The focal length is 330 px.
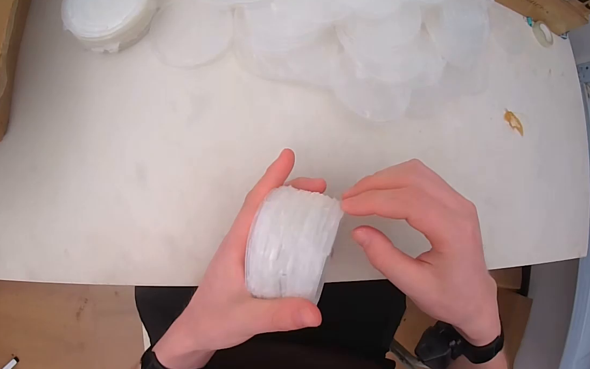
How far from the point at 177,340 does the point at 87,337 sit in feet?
3.302

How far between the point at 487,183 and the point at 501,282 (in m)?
0.883

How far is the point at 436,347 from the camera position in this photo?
0.867 ft

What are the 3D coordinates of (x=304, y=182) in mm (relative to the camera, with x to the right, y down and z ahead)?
(8, -2, 271)

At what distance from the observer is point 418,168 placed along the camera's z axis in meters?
0.238

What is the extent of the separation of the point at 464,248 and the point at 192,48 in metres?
0.301

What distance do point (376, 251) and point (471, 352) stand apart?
173 mm

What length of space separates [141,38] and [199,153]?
0.142 meters

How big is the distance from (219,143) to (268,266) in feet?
0.493

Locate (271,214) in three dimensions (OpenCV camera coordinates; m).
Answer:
(-0.016, 0.020, 0.219)

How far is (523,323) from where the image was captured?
3.396ft

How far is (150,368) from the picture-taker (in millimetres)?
262

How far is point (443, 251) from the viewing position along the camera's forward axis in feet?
0.664

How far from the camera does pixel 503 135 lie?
391 mm

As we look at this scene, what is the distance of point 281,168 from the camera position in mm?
250

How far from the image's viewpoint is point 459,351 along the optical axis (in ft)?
0.890

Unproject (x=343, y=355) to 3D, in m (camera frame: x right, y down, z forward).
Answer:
(0.074, 0.245, 0.432)

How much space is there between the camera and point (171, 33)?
0.301 m
